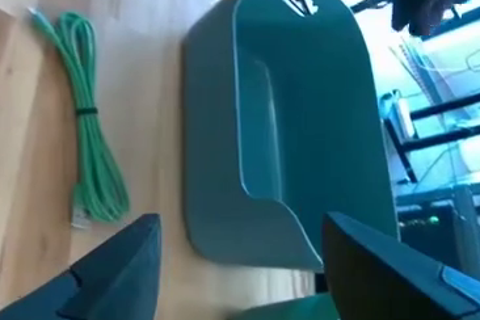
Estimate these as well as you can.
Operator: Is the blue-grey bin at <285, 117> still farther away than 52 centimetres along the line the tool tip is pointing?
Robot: nope
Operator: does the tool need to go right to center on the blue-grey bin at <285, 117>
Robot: yep
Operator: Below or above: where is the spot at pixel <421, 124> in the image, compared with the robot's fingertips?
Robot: above
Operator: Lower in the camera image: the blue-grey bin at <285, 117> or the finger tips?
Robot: the finger tips
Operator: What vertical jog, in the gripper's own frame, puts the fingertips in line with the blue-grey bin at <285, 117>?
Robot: down 7.8 centimetres
